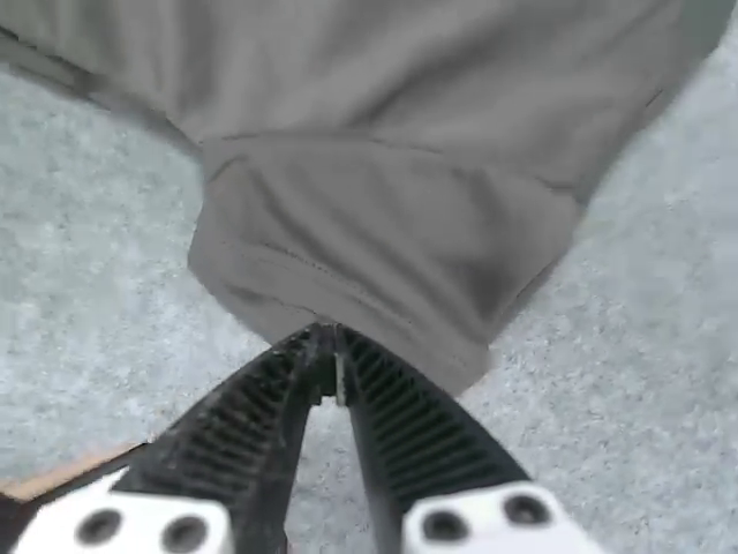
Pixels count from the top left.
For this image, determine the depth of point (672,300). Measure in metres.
Around 0.211 metres

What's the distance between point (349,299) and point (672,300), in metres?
Around 0.130 metres

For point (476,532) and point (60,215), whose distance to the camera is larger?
Point (60,215)

